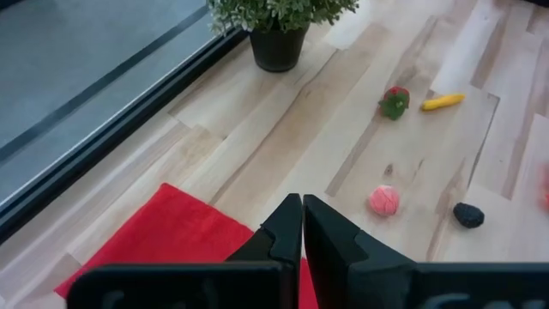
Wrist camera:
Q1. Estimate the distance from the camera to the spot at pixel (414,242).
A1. The spot at pixel (414,242) is at a depth of 11.1 in.

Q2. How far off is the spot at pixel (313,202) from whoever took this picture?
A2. The distance from the camera to the spot at pixel (313,202) is 3.8 in.

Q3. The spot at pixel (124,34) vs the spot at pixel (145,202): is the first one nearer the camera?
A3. No.

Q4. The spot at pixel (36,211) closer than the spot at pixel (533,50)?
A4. Yes.

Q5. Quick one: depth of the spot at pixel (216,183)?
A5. The camera sees the spot at pixel (216,183) at a depth of 12.1 in.

